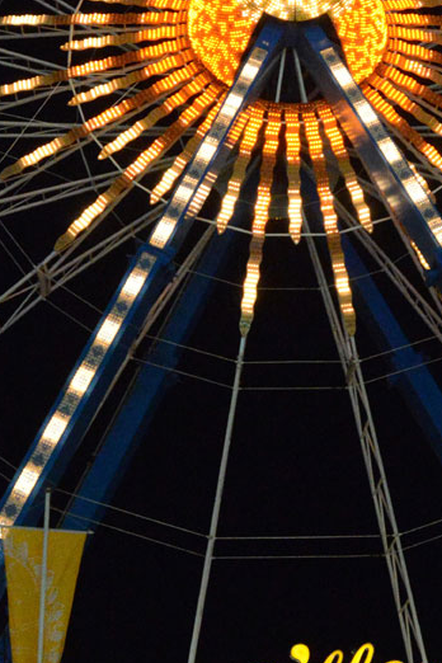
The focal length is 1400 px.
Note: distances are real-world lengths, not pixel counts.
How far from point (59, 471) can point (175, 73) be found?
22.8ft

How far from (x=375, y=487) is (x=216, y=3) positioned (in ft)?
27.2

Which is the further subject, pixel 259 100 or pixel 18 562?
pixel 259 100

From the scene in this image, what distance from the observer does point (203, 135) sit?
71.1ft

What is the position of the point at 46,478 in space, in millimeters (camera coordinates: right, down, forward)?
(-2442, 2031, 20038)

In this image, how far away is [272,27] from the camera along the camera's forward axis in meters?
22.0

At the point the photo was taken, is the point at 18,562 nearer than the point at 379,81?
Yes

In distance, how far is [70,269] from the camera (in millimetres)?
21904

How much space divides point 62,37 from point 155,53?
61.0 inches

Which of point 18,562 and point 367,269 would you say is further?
point 367,269

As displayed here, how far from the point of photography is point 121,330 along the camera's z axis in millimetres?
20848

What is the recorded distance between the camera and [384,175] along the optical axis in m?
21.0

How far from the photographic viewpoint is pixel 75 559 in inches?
689

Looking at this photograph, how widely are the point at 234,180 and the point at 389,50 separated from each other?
340 centimetres

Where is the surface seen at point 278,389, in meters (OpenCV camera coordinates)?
(1.01, 0.99, 24.55)

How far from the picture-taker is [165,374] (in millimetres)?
23185

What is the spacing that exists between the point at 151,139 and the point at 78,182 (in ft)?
10.4

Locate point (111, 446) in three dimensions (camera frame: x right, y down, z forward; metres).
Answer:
(-1.74, 1.80, 22.65)

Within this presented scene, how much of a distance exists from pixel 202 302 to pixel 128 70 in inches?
161

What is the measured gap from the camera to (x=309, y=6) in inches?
871

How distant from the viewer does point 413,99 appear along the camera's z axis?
2325cm
